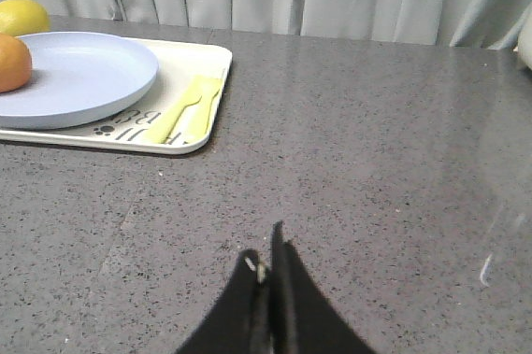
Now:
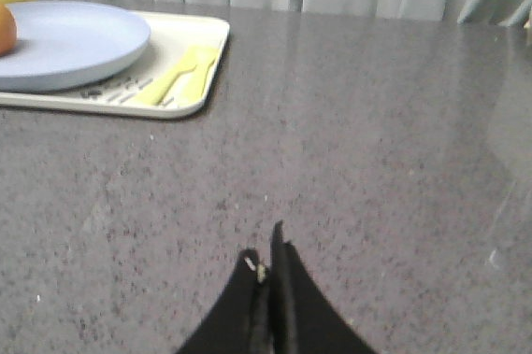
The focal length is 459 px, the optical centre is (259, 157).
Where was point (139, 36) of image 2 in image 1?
[148, 70]
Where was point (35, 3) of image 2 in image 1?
[48, 33]
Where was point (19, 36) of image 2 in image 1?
[34, 68]
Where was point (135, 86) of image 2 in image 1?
[144, 120]
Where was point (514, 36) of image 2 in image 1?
[504, 61]
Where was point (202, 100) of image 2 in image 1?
[207, 135]
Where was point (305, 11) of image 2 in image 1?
[304, 35]
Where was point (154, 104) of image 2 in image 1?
[163, 139]
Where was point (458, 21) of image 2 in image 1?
[451, 45]
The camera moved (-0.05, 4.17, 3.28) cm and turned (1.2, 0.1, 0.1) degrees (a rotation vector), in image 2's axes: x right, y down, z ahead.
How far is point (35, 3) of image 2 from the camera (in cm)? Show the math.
In image 1: (48, 33)
Lens distortion: small
Corrected for the turn = (48, 33) rotated by (-1.2, -0.1, -0.1) degrees = (48, 44)
Disparity in y = 44 - 3 = 41 px
Pixels from centre = 44 - 157 = -113 px
Depth = (focal length * move down - pixels from centre * move ahead) / disparity = (459 * 4.17 - (-113) * 3.28) / 41 = (1914.03 - (-370.64)) / 41 = 2284.67 / 41 = 55.7 cm
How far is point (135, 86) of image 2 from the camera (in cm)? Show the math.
In image 1: (144, 120)
Lens distortion: small
Corrected for the turn = (144, 120) rotated by (-1.2, -0.1, -0.1) degrees = (143, 130)
Disparity in y = 130 - 86 = 44 px
Pixels from centre = 130 - 157 = -27 px
Depth = (focal length * move down - pixels from centre * move ahead) / disparity = (459 * 4.17 - (-27) * 3.28) / 44 = (1914.03 - (-88.56)) / 44 = 2002.59 / 44 = 45.5 cm
